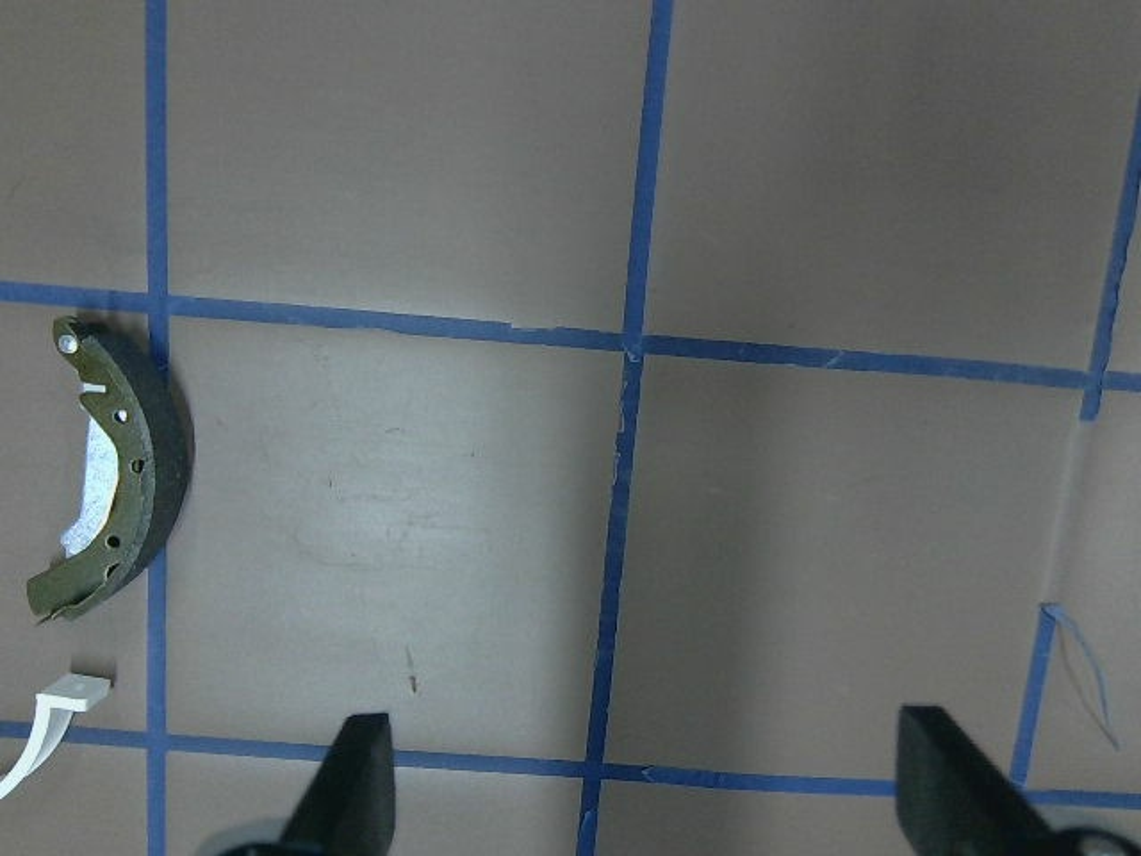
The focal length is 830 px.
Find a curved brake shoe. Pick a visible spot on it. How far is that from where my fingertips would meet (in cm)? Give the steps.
Where the fingertips would meet: at (639, 727), depth ~ 16.0 cm
Curved brake shoe: at (125, 396), depth ~ 39.2 cm
Ahead = object depth - fingertip depth = 39.2 - 16.0 = 23.2 cm
Right of the fingertips ~ -22.6 cm
Down from the fingertips ~ -7.4 cm
Distance = sqrt(ahead**2 + right**2 + down**2) = sqrt(23.2**2 + (-22.6)**2 + (-7.4)**2) = 33.2 cm
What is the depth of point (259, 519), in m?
0.43
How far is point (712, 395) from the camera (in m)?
0.43
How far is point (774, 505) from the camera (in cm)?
43.7
